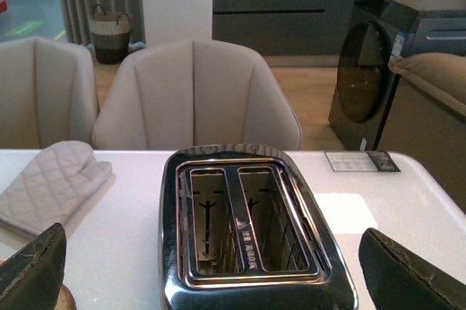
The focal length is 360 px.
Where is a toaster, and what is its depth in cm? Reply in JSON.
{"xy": [254, 297], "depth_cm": 26.3}
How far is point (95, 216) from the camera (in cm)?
61.4
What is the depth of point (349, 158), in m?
0.750
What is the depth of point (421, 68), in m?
1.424
